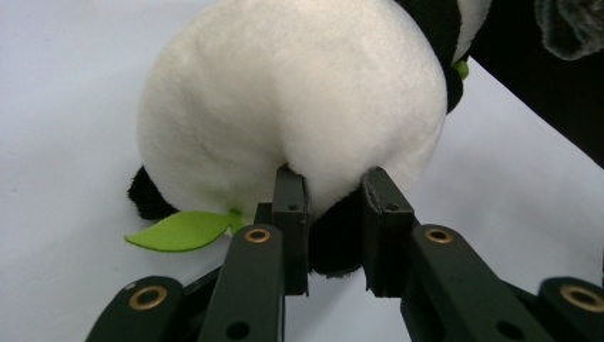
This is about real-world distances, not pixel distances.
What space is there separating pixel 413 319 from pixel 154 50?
23.8 cm

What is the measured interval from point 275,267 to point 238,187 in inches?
2.51

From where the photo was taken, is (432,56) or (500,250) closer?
(432,56)

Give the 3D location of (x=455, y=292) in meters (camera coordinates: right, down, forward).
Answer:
(0.027, 0.021, 0.054)

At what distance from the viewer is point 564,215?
335 mm

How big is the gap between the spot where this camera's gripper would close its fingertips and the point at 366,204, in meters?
0.030

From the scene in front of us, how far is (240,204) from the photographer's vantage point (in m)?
0.131

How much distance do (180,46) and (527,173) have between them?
1.301 feet

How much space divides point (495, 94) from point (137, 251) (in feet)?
1.592

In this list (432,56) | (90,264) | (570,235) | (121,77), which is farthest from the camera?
(570,235)

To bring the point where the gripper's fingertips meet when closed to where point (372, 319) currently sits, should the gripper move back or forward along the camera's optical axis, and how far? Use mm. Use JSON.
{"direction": "forward", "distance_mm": 66}

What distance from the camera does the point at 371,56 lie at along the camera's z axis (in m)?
0.090

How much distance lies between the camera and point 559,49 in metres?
0.152

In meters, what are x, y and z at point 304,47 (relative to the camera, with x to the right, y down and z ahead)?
(0.001, -0.034, 0.085)

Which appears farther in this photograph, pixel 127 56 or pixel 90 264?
pixel 127 56

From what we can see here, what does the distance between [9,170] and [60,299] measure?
0.069 meters

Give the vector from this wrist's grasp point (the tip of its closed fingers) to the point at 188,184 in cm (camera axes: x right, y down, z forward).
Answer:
(-5.4, -0.2, 0.9)

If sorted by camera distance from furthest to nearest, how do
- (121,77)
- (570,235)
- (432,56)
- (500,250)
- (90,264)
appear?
1. (570,235)
2. (500,250)
3. (121,77)
4. (90,264)
5. (432,56)

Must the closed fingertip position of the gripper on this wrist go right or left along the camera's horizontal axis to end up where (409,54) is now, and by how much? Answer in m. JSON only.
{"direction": "right", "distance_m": 0.024}

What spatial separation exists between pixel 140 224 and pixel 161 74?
0.091 m

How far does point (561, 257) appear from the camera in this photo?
0.292 meters

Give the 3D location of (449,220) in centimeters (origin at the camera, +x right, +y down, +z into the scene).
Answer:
(12.2, 4.0, 25.5)

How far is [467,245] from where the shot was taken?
67 millimetres

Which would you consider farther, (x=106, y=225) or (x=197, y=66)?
(x=106, y=225)

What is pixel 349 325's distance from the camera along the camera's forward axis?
0.172 metres

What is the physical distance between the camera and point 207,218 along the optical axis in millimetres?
132

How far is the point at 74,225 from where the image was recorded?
145 millimetres
